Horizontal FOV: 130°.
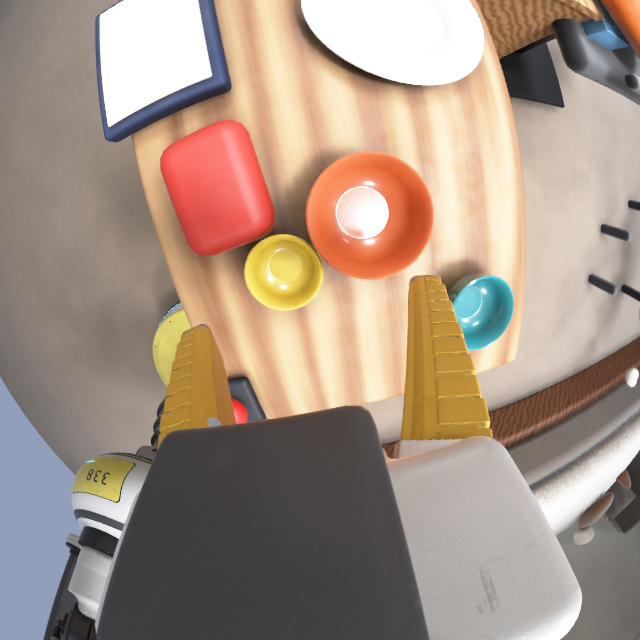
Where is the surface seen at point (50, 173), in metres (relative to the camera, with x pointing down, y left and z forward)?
(-0.686, 1.262, 0.752)

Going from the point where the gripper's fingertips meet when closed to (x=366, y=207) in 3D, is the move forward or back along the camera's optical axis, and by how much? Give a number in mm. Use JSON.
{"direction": "forward", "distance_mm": 64}

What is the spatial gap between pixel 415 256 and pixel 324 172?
3.78 inches

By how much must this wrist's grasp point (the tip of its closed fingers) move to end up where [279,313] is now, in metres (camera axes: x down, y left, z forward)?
(-0.007, 0.035, 0.111)

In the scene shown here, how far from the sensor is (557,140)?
0.806 m

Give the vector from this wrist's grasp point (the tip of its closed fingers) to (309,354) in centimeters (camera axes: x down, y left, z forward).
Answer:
(3.7, 0.6, 13.3)

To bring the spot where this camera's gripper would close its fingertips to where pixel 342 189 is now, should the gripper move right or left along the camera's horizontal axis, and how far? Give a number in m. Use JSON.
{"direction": "right", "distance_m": 0.025}

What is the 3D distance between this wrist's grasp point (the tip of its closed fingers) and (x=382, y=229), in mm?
126

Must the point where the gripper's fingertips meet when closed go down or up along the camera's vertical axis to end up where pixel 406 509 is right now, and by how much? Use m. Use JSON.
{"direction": "down", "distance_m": 0.031}

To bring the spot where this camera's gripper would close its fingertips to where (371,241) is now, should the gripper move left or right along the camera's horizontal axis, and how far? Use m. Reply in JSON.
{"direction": "right", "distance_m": 0.052}

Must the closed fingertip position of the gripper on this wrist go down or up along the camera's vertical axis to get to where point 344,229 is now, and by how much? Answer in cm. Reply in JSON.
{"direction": "up", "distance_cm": 8.0}

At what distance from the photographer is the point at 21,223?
817 mm

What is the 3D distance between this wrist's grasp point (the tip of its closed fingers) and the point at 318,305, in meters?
0.110

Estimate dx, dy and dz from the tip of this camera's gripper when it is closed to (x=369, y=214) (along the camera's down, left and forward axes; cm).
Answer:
(-9.4, -5.0, 6.7)

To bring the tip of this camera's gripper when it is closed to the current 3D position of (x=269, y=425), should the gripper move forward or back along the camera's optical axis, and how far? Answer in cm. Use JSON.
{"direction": "back", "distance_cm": 13.5}

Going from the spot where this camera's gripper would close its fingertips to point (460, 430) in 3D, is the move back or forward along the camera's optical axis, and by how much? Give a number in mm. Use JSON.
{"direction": "back", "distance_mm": 110}

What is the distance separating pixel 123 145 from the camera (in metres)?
0.776

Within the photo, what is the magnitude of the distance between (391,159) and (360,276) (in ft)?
0.310

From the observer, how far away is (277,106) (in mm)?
195

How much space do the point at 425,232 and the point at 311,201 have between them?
93 mm
